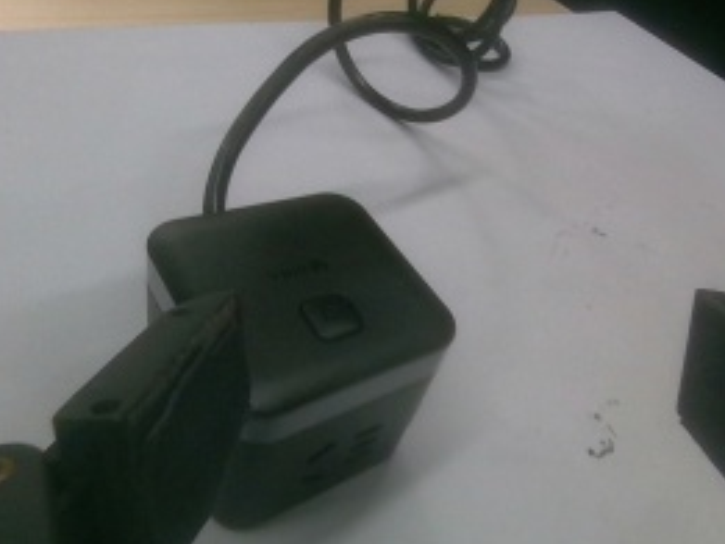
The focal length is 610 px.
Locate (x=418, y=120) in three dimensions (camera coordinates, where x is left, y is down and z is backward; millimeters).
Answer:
(-29, -78, -313)

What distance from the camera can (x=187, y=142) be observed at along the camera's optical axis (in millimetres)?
266

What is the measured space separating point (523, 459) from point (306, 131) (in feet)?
0.60

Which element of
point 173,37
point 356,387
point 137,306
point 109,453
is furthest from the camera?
point 173,37

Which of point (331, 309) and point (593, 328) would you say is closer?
point (331, 309)

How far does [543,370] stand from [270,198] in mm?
129

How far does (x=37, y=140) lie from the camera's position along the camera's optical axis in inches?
9.65

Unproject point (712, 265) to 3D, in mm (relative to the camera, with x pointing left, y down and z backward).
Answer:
(-182, -4, -299)

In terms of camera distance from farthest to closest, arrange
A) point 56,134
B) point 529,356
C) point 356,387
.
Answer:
1. point 56,134
2. point 529,356
3. point 356,387

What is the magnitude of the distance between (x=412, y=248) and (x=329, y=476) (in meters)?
0.12

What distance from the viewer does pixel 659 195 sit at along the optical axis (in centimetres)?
33.8

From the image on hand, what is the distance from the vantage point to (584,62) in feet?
1.49

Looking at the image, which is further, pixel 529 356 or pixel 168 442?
pixel 529 356

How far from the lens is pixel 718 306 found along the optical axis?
86 millimetres

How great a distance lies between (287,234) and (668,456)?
15.6 centimetres

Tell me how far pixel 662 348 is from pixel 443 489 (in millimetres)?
128

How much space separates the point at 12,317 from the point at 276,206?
9.2 centimetres

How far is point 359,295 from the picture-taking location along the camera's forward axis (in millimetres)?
144

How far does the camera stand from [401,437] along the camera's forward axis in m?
0.17

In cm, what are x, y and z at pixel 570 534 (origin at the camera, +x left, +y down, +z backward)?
(-6.3, 7.9, -17.5)

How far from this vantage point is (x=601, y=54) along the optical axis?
0.48 metres

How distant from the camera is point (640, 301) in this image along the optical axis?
26.4cm

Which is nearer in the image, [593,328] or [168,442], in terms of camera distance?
[168,442]
